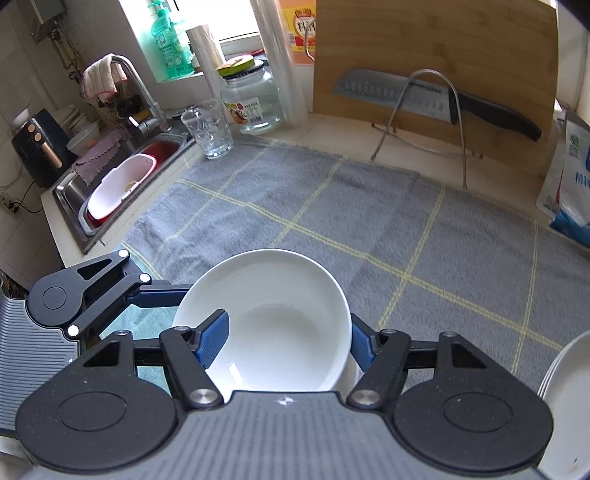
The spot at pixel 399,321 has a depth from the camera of 23.4 cm.
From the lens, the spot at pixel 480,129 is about 24.7 cm away.
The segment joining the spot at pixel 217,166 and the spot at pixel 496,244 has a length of 44.0 cm.
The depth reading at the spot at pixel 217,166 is 45.5 cm.
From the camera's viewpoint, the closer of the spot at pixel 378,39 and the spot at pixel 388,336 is the spot at pixel 388,336.
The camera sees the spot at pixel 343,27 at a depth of 28.4 cm.
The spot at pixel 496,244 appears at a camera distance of 24.7 cm.
